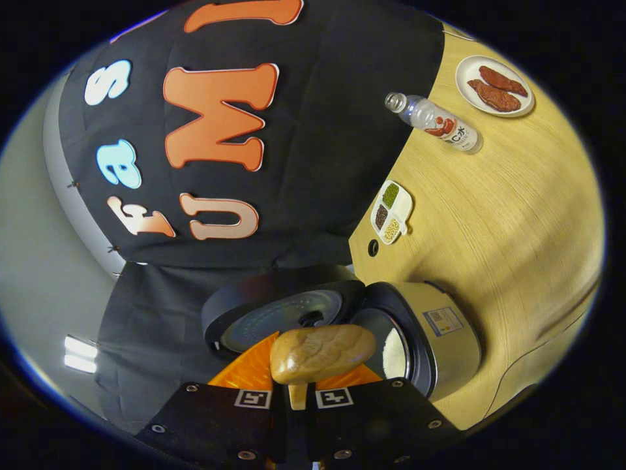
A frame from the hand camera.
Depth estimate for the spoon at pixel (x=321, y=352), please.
8.1 cm
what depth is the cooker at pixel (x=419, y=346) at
18.3 cm
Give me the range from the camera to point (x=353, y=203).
73.5 cm
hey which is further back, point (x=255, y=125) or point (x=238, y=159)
Point (x=238, y=159)
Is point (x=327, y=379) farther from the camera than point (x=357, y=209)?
No
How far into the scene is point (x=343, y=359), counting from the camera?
8.0 cm
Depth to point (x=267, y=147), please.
53.4 cm
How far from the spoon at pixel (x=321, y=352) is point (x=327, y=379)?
1.9 cm
